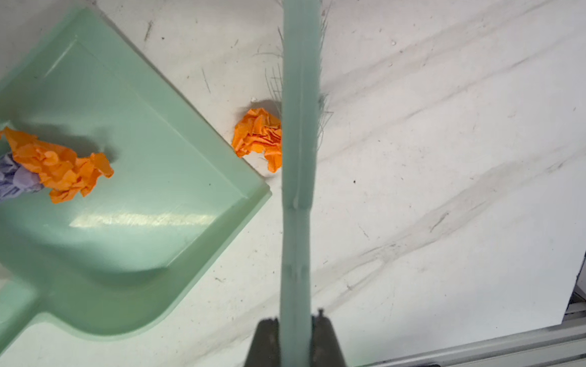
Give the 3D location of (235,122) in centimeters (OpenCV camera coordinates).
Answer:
(-3.6, -3.7, 21.0)

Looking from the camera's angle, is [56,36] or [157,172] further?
[157,172]

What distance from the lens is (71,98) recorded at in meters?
0.183

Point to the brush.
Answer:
(300,57)

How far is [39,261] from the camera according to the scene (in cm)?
20.1

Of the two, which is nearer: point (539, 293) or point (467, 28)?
point (467, 28)

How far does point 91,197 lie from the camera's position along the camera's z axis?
20.8 centimetres

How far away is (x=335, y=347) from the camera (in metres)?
0.084

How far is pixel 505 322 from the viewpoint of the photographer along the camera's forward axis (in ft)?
1.163

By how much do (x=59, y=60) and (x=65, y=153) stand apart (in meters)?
0.046

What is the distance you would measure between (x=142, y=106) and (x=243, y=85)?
60 mm

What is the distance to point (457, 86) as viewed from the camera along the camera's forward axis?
9.40 inches

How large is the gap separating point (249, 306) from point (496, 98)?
236mm

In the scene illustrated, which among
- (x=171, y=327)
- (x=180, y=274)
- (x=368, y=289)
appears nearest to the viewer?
(x=180, y=274)

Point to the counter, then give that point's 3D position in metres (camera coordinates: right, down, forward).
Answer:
(468,57), at (0.123, -0.083, 0.232)

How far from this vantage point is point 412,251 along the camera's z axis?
289 mm

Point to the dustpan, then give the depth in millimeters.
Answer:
(153,184), 214 millimeters

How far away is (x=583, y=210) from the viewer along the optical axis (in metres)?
0.321

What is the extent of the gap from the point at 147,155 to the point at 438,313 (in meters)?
0.279

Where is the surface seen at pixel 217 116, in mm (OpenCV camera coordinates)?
(-47, -39, 206)
